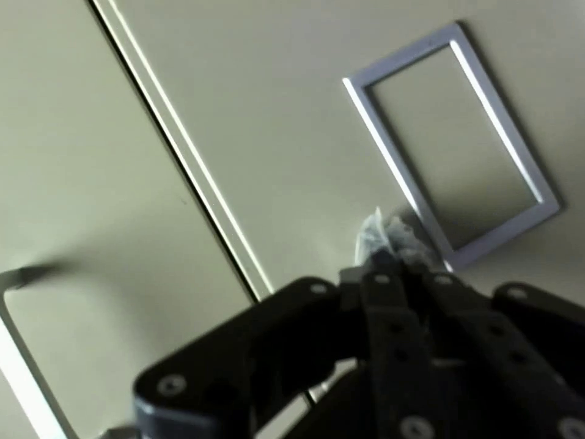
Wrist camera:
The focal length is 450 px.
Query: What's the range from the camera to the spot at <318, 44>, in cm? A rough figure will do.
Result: approximately 21cm
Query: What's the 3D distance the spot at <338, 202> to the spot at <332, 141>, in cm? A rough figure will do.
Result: approximately 3cm
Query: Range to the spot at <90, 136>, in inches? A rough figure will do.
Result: approximately 9in
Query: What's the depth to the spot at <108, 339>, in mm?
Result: approximately 218mm
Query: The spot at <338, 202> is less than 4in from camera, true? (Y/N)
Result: N
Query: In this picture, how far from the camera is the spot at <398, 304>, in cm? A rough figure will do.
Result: approximately 11cm
